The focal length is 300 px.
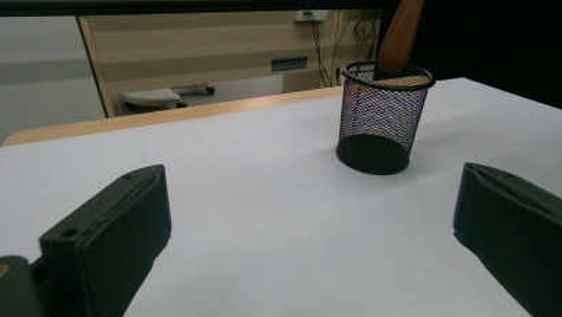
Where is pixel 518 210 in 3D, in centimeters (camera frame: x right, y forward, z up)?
(5.5, 7.0, -1.2)

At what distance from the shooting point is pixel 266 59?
151.4cm

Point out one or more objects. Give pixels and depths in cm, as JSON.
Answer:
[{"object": "cup", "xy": [383, 116], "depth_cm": 28.7}]

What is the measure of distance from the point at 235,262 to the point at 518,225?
18.3cm

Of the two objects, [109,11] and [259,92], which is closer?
[109,11]

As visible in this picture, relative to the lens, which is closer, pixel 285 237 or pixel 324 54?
pixel 285 237

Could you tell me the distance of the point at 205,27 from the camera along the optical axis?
4.307ft

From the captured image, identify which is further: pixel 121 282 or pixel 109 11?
pixel 109 11

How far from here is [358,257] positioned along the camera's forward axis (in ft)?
0.741

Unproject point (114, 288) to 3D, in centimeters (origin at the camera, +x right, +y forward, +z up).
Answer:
(-3.6, 6.5, -2.8)

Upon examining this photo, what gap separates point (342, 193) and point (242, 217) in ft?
0.326

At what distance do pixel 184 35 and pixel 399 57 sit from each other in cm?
121.5

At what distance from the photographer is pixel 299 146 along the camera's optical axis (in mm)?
366

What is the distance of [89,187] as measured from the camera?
0.288 meters

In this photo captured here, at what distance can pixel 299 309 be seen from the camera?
0.623 ft

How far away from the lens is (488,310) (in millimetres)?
193

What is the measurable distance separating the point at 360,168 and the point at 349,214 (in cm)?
7.4

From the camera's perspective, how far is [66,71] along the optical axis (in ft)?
3.763
